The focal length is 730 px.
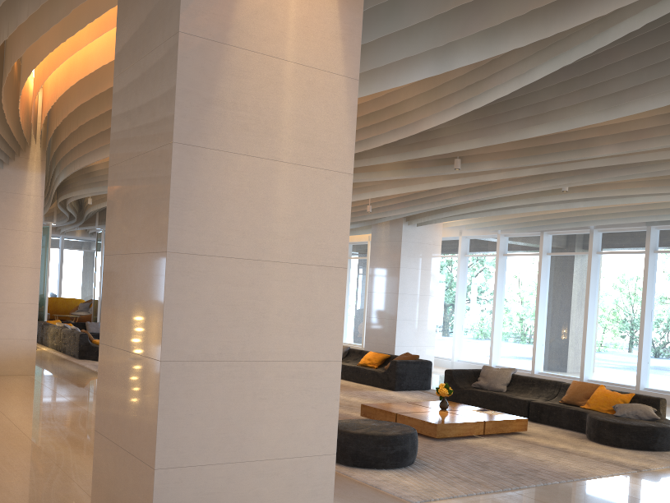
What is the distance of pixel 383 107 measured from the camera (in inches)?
316

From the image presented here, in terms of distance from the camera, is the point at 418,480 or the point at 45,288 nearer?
the point at 418,480

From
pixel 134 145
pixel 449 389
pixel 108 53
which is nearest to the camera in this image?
pixel 134 145

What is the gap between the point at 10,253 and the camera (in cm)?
1266

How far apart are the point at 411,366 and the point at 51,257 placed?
20.5 metres

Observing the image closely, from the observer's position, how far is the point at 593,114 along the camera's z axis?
7114 mm

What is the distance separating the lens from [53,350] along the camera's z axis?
57.3ft

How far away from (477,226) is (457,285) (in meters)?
1.69

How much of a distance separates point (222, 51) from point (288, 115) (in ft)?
1.78

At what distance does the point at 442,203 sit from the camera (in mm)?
13568

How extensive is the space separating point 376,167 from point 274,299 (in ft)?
21.8

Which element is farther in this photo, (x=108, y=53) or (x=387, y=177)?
(x=387, y=177)

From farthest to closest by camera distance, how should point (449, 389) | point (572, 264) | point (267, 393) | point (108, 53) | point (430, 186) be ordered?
point (572, 264) > point (430, 186) > point (449, 389) > point (108, 53) > point (267, 393)

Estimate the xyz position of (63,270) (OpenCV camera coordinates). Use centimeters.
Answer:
(-1093, 80, 2975)

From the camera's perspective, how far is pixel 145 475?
4.24 meters

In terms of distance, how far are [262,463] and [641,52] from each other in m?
4.59

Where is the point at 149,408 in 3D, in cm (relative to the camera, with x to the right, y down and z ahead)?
(-109, 93, 426)

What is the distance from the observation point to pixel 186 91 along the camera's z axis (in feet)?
14.1

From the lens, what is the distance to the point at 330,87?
15.9ft

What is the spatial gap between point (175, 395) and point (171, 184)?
1.21 metres

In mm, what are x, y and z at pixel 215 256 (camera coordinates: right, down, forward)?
(-707, 34, 4365)

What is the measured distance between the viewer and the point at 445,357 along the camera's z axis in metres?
19.6

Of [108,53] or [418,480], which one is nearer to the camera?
[418,480]
